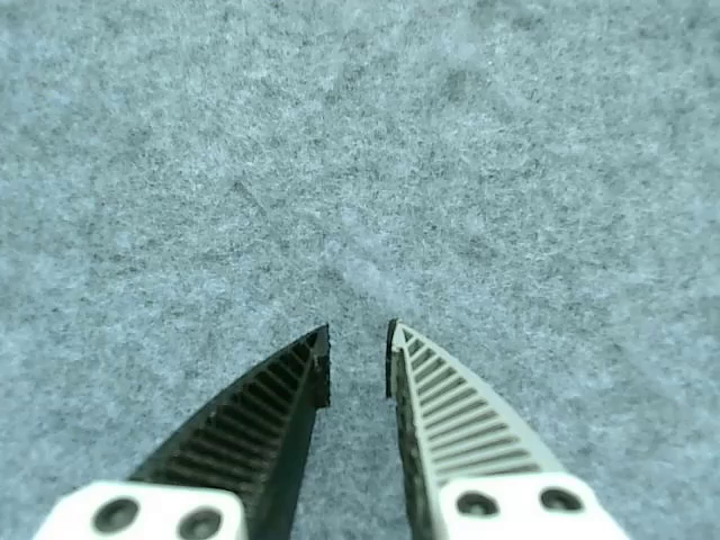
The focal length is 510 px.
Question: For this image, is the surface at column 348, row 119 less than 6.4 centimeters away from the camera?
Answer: No

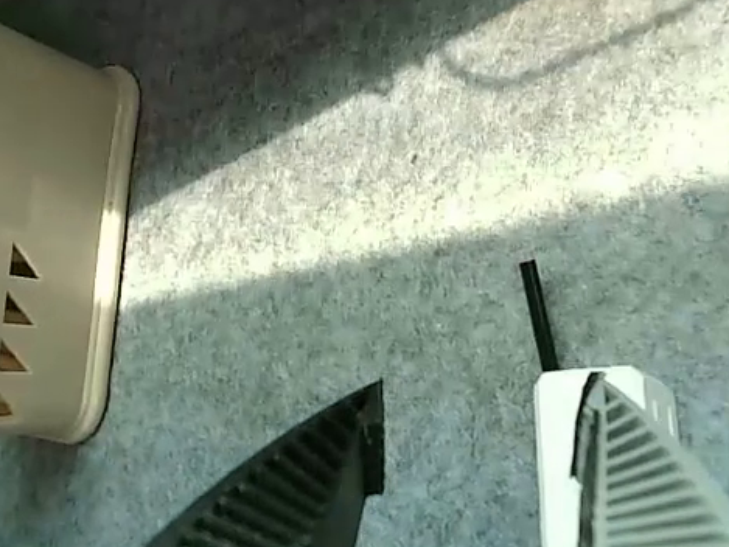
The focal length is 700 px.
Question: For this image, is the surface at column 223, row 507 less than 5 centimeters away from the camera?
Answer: No

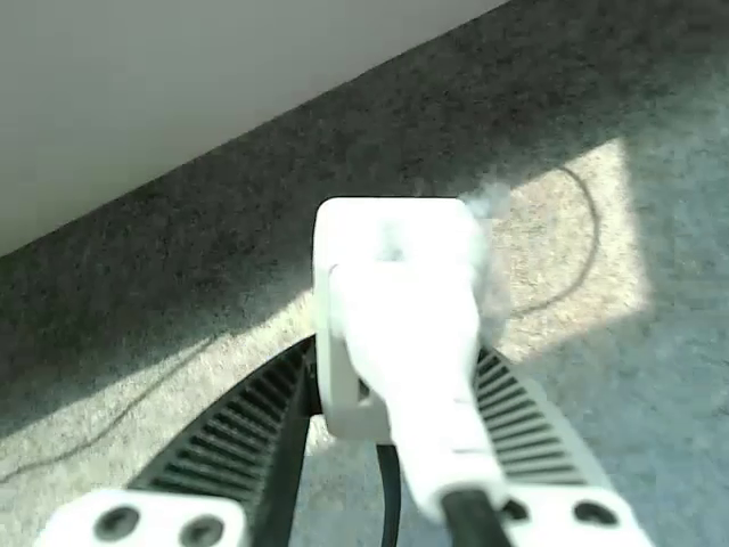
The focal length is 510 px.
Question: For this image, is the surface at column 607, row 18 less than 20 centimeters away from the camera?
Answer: No

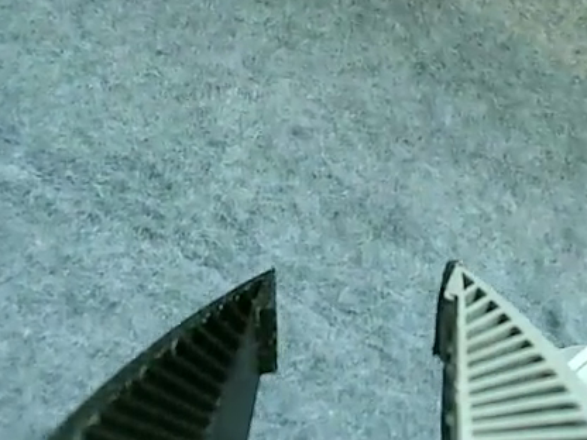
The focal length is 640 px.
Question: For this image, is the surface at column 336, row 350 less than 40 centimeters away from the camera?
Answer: Yes

